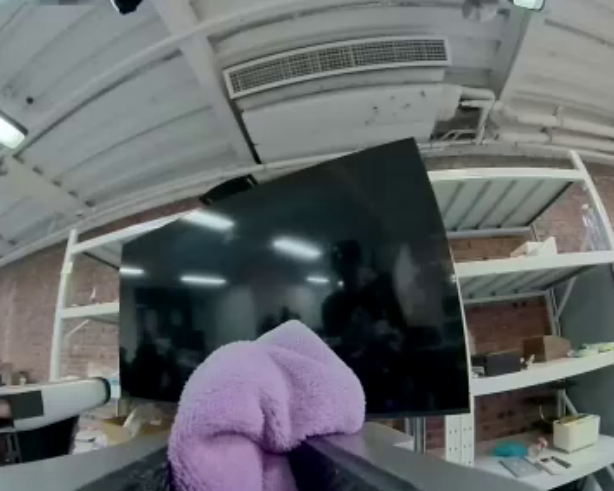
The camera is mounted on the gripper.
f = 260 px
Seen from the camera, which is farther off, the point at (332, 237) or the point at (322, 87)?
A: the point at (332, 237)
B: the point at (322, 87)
B
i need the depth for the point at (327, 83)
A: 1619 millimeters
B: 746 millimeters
A
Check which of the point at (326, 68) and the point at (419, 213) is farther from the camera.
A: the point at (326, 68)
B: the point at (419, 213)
A
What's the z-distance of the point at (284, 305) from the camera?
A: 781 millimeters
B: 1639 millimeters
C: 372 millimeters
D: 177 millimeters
A
